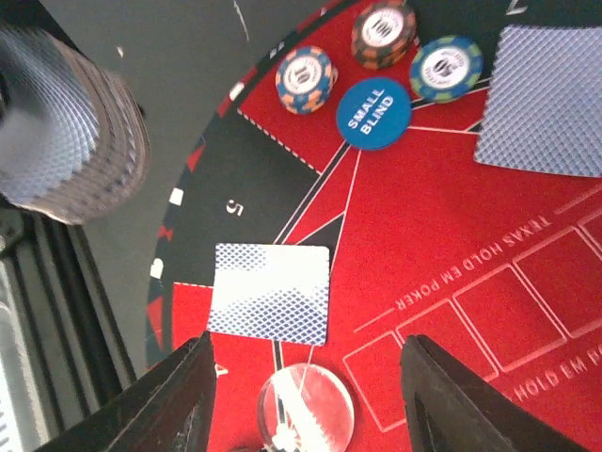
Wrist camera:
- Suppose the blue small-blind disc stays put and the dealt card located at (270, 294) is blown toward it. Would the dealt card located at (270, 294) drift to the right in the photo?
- Yes
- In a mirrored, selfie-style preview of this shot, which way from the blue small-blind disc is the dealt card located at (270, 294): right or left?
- Right
